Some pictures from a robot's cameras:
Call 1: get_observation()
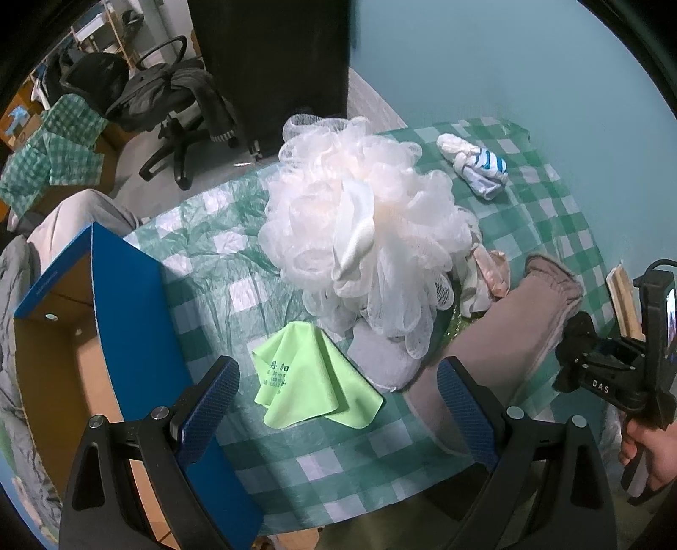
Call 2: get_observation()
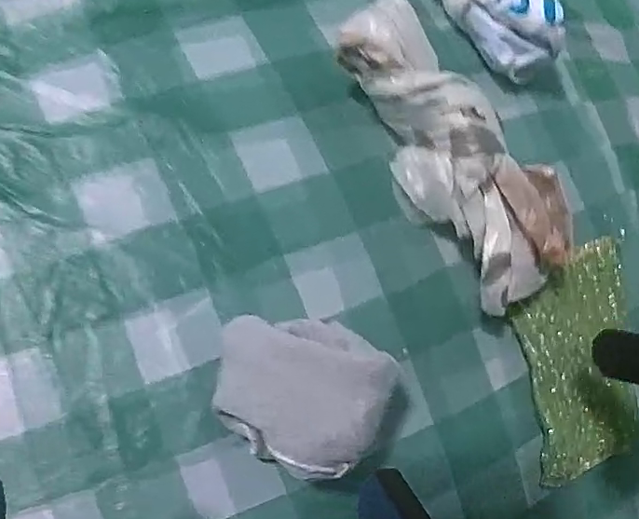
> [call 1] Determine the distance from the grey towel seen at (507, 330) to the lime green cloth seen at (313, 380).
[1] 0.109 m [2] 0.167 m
[2] 0.167 m
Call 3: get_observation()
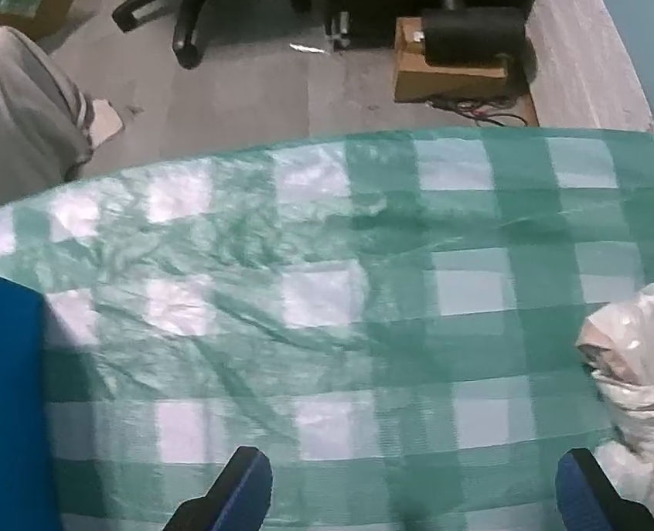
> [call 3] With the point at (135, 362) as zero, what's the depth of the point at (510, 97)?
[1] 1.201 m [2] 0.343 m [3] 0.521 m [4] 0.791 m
[4] 0.791 m
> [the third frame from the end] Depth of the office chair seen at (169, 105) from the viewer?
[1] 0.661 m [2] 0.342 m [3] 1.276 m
[1] 0.661 m
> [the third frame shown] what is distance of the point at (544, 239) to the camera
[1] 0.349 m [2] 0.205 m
[2] 0.205 m
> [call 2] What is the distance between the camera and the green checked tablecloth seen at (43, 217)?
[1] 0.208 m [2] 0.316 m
[1] 0.208 m
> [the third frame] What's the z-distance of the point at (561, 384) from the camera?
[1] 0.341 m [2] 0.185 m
[2] 0.185 m
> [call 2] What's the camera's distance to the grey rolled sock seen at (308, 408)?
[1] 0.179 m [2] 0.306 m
[1] 0.179 m
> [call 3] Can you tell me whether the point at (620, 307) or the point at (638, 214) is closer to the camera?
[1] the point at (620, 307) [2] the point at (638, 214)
[1] the point at (620, 307)
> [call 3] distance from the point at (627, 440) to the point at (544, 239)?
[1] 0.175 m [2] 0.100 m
[2] 0.100 m
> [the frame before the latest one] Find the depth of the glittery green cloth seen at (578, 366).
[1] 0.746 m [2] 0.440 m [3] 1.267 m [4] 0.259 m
[4] 0.259 m
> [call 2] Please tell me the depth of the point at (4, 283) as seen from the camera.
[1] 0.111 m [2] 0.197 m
[2] 0.197 m
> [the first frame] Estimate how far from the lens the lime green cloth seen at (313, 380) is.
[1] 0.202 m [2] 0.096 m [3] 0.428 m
[1] 0.202 m
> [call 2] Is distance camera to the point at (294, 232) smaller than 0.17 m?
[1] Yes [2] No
[2] No
